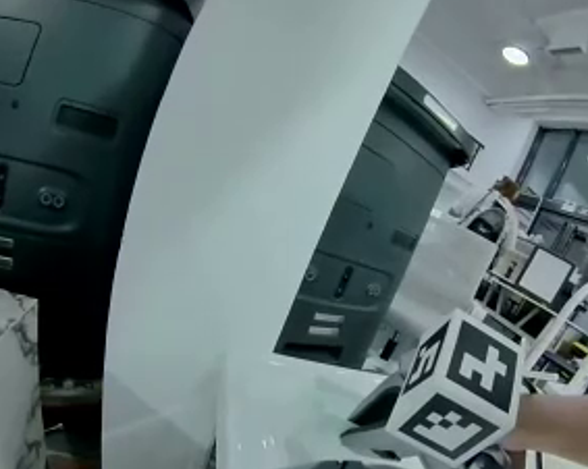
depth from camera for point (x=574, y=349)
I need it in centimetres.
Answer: Somewhere near 249.3 cm.
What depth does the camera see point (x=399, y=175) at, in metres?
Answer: Maybe 0.760 m.
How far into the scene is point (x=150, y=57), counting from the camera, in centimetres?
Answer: Somewhere near 59.8 cm.
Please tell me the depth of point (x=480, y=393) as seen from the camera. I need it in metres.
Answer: 0.154 m from the camera.
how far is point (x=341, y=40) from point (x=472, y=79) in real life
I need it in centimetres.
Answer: Close to 735.9 cm.
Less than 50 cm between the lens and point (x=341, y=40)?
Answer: yes
